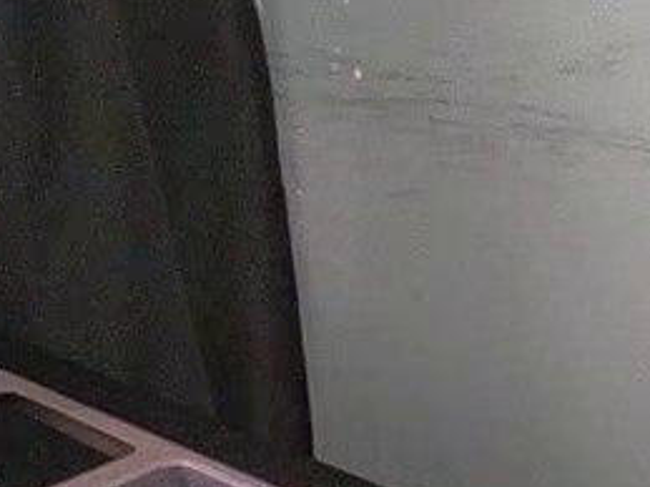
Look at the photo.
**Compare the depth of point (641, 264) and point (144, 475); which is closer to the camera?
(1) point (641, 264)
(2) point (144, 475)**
2

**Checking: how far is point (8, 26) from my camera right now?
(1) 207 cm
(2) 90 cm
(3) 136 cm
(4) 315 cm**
2

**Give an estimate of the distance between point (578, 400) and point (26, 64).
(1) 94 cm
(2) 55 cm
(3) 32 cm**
2

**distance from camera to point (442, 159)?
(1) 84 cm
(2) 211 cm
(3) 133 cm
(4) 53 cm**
1

